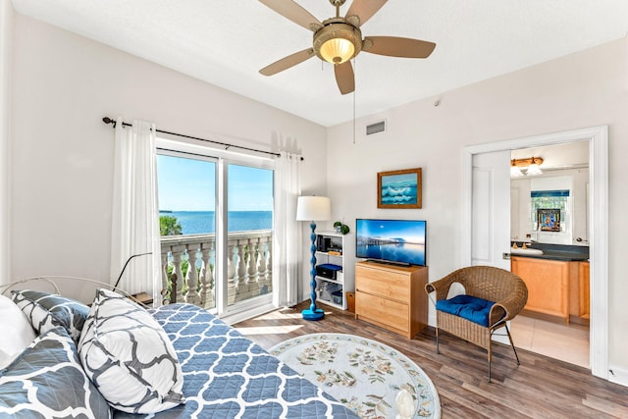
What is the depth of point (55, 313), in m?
1.21
